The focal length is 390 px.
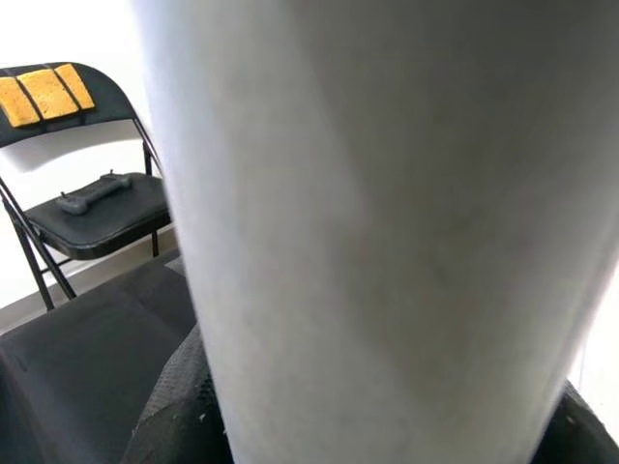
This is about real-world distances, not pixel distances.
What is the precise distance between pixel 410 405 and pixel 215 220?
0.04m

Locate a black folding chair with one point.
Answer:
(87, 208)

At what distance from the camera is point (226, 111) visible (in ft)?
0.18

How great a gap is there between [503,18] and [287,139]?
28 millimetres

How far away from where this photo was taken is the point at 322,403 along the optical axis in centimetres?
5.8

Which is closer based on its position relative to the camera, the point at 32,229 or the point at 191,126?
the point at 191,126

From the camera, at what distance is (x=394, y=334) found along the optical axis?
0.174 feet

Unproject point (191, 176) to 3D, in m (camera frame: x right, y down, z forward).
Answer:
(-0.020, -0.009, 0.066)

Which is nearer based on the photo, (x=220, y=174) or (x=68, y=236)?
(x=220, y=174)

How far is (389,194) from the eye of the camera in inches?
1.90

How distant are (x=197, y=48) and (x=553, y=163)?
4.9 centimetres

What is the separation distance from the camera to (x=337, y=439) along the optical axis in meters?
0.06

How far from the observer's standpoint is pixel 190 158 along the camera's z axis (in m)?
0.07

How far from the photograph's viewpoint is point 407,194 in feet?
0.16

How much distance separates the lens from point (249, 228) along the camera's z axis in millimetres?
54

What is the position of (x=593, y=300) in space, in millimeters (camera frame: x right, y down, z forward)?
(47, 12, 64)

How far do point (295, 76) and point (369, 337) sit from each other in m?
0.04
